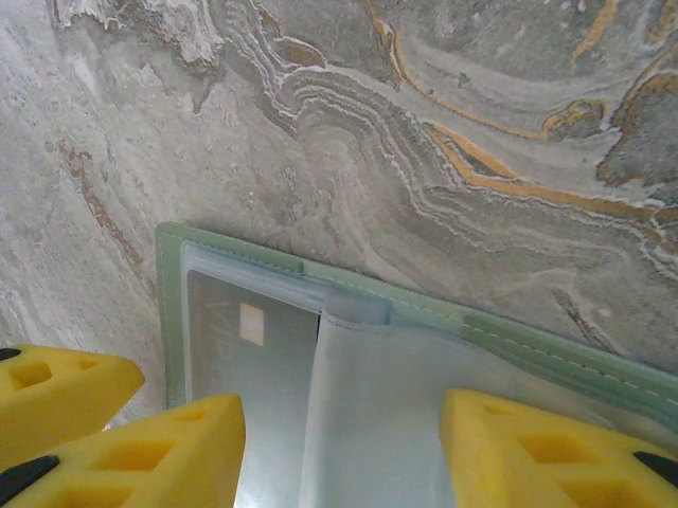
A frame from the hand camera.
<question>Judging from the image, how far is pixel column 219, row 378 from the card holder at column 509, row 339? Reply in plain English.</question>
<answer>About 8.6 centimetres.</answer>
<question>Judging from the image, how far is pixel column 605, row 265 from pixel column 607, row 323? Reply in plain English.</question>
<answer>About 1.1 centimetres.</answer>
<question>Judging from the image, how far is pixel column 249, row 146 from pixel column 60, row 223? Reply in plain English.</question>
<answer>About 13.3 centimetres.</answer>
<question>Judging from the image, how far is pixel column 605, row 352 from pixel column 94, row 343? Reply in plain English.</question>
<answer>About 20.9 centimetres.</answer>
<question>Say whether the card holder at column 509, row 339 is located less than 4.1 centimetres from the camera that shot this. (yes/no)</question>
<answer>No.</answer>
<question>I need to know which is nearer the camera, pixel column 249, row 146 or pixel column 605, row 352. Reply in plain English.</question>
<answer>Looks like pixel column 605, row 352.</answer>
